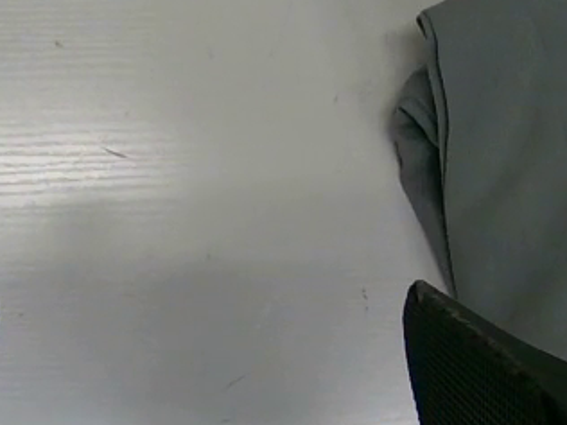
Operator: depth of pixel [216, 400]
In cm, please. Number only.
Robot: 34.8
Operator: How far does pixel [338, 31] lie from the point of view of this shot? In cm, please. Number only.
Robot: 36.4
Operator: Camera-to-pixel [462, 47] range? In cm, please. Number only.
Robot: 34.0
Operator: Report the point-to-point distance between pixel [462, 47] and pixel [216, 400]. In cm, please. Number only.
Robot: 20.7
Operator: Depth estimate for pixel [182, 338], please. In cm, please. Number only.
Robot: 34.3
Operator: Where along the depth axis is pixel [492, 208], counting from the camera? In cm, please. Number only.
Robot: 36.6
